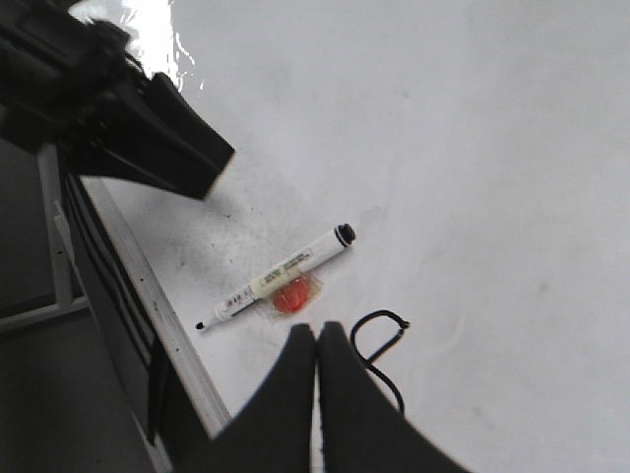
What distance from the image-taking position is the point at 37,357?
50.67 inches

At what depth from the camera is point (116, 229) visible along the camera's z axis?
44.5 cm

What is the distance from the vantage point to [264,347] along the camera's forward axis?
0.34 meters

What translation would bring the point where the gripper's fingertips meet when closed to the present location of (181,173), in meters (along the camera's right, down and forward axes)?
(-0.075, -0.060, 0.144)

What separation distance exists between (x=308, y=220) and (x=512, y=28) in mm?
192

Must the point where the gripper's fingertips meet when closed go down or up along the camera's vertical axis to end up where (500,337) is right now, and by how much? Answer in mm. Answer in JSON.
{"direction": "down", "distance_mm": 31}

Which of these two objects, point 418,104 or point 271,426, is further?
point 418,104

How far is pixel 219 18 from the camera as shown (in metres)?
0.48

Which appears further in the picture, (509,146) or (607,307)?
(509,146)

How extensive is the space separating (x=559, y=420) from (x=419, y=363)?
3.04 inches

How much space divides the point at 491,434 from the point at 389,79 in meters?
0.25

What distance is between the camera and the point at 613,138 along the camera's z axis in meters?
0.28

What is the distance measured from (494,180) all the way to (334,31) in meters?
0.19

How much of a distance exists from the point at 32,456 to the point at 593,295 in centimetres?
132.8

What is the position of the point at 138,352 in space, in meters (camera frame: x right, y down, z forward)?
(-0.223, 0.156, 0.600)

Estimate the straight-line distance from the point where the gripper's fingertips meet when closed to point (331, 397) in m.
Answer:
0.04

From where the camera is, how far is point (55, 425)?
1183mm

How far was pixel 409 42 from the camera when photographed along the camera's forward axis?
0.36 m

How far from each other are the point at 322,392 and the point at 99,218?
0.43 metres

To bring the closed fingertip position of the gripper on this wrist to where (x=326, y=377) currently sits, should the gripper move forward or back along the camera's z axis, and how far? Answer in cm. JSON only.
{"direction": "back", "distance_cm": 3.2}

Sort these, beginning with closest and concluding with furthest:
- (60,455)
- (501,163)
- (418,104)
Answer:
(501,163) → (418,104) → (60,455)

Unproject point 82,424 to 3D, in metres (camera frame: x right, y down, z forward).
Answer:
(-0.569, 0.475, 1.169)

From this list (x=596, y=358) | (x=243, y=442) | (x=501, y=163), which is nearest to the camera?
(x=243, y=442)

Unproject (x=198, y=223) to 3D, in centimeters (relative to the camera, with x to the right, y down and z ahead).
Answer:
(-10.2, -0.3, 40.8)

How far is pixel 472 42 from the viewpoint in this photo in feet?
1.11

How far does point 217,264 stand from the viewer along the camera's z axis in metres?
0.39

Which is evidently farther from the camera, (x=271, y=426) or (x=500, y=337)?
(x=500, y=337)
